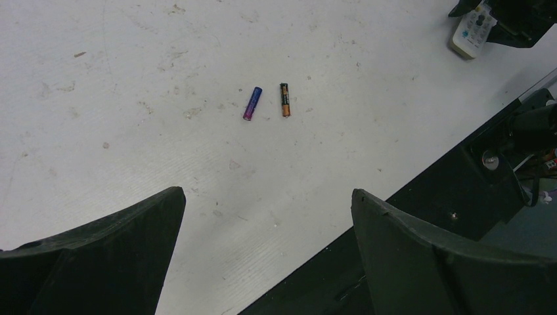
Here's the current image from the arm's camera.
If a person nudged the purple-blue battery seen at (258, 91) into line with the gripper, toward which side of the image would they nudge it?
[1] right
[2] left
[1] right
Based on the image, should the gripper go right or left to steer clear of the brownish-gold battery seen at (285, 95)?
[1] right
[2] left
[2] left
